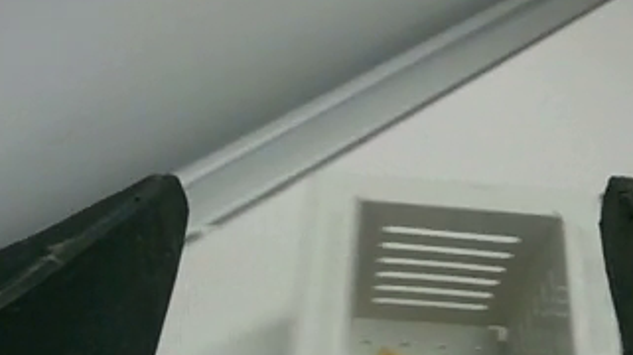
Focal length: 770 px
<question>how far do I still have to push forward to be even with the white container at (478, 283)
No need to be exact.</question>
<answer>approx. 0.06 metres</answer>
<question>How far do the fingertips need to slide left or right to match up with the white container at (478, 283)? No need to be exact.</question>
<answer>right by 0.03 metres</answer>
